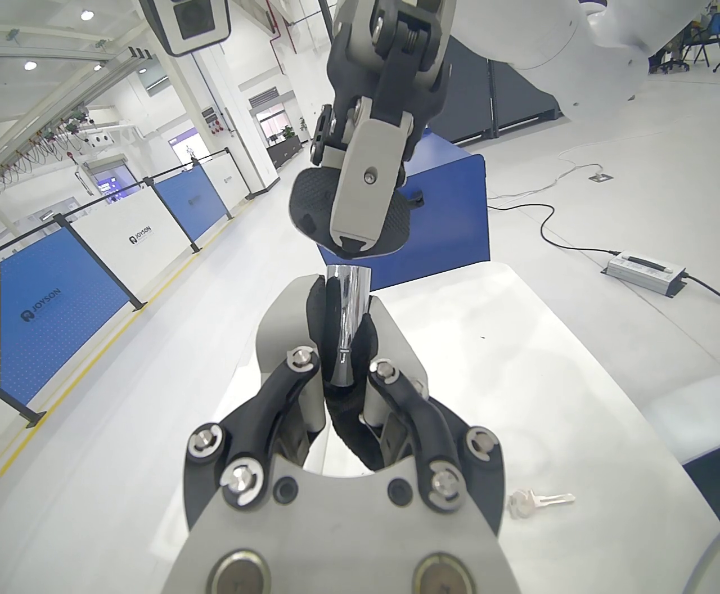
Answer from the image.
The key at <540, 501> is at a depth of 0.25 metres.
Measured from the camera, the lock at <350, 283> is 0.12 metres away.
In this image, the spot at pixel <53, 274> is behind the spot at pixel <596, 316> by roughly 1.25 metres.
